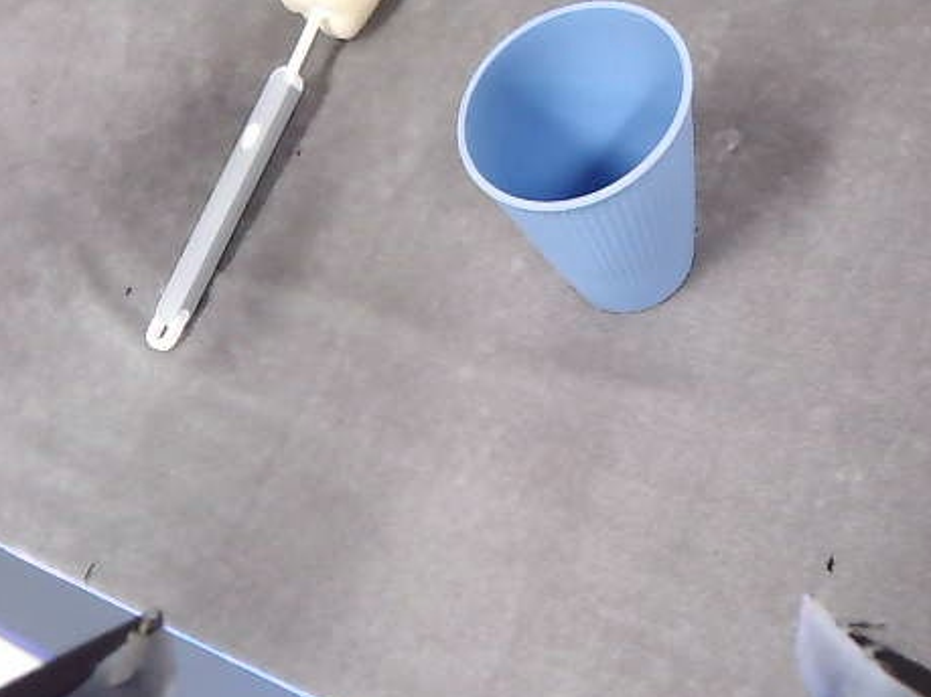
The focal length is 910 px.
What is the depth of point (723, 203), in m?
0.405
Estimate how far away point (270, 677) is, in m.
0.408
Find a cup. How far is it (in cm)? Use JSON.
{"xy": [575, 124], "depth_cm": 37.2}
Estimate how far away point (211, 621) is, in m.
0.427
